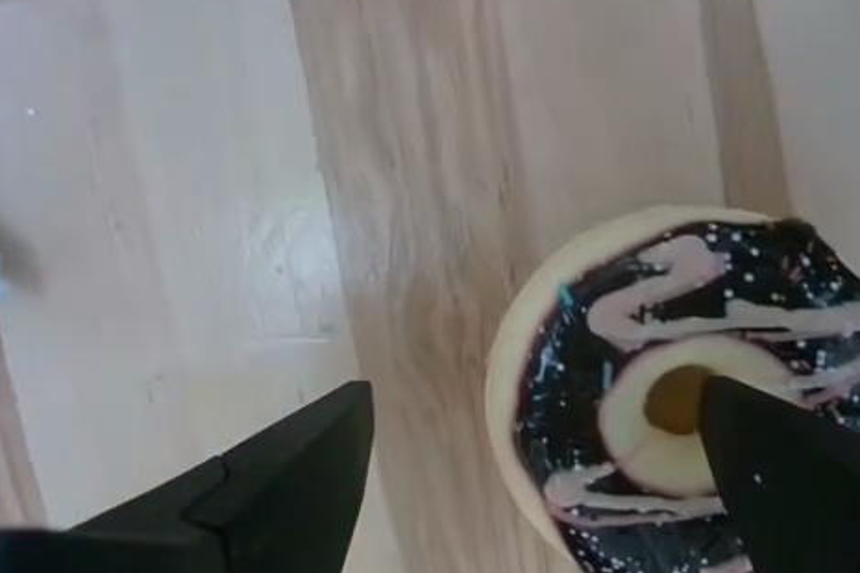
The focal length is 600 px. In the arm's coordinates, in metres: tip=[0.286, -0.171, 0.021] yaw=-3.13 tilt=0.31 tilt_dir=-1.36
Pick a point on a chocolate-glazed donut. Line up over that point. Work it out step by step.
Chocolate-glazed donut: pixel (637, 329)
Where the gripper would land: (545, 398)
Offset right in the picture ≈ 0.017 m
Offset up in the picture ≈ 0.013 m
Picture right, in the arm's axes = (cos(yaw), sin(yaw)) = (cos(-3.13), sin(-3.13)) = (-1.000, -0.012)
Picture up, in the arm's axes = (-sin(yaw), cos(yaw)) = (0.012, -1.000)
Move = offset right × picture right + offset up × picture up = 0.017 × (-1.000, -0.012) + 0.013 × (0.012, -1.000) = (-0.017, -0.013) m
New position = tip + move = (0.286, -0.171) + (-0.017, -0.013) = (0.269, -0.184) m
Distance to move = √((-0.017)² + (-0.013)²) = 0.021 m
Lined up before moving (within 0.02 m)? 0.021 ≥ 0.02, so no
